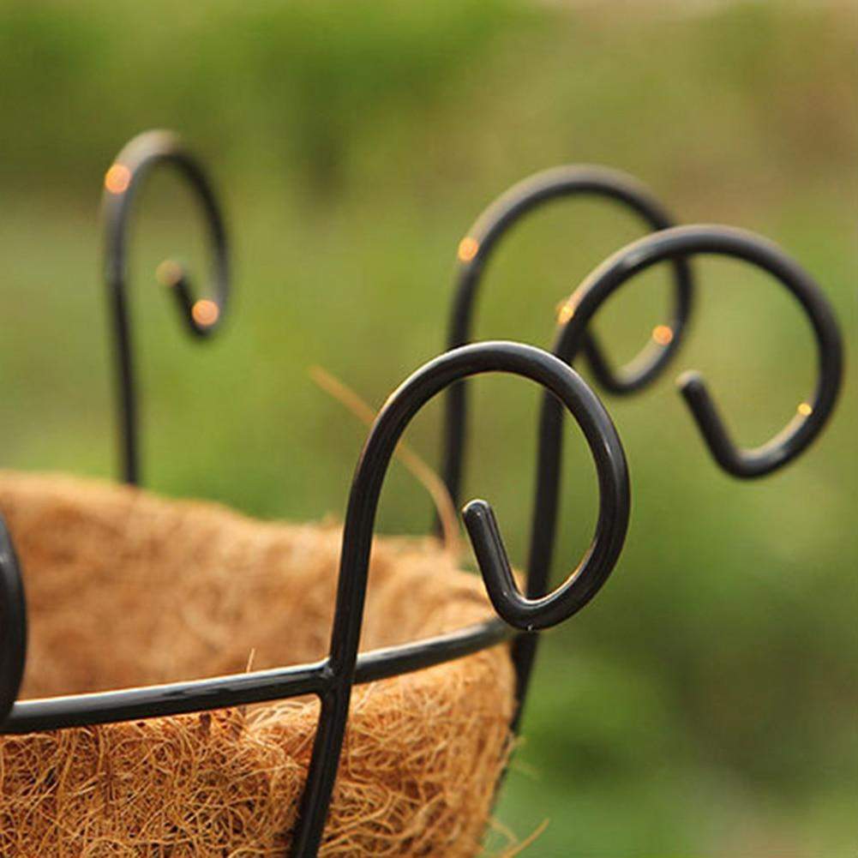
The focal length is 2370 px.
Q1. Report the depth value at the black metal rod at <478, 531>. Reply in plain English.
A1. Estimated at 426 mm.

